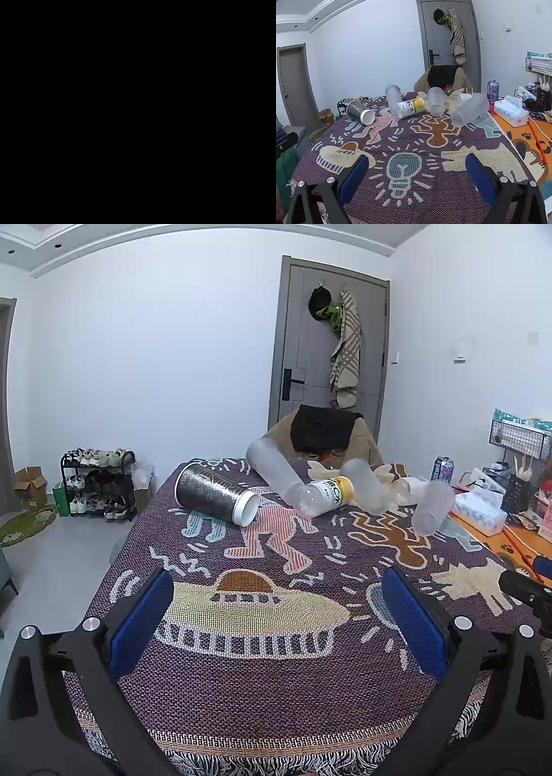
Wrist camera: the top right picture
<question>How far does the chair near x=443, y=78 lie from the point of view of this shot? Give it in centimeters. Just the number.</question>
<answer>107.4</answer>
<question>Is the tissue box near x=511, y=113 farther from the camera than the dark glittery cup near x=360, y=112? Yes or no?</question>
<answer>no</answer>
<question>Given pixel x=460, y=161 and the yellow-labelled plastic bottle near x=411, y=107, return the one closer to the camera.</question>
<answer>pixel x=460, y=161</answer>
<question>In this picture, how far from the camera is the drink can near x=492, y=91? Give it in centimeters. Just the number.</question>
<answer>51.0</answer>
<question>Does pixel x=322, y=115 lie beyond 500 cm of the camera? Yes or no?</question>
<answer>no</answer>
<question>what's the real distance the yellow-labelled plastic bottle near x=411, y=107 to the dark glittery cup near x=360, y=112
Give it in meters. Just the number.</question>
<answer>0.203</answer>
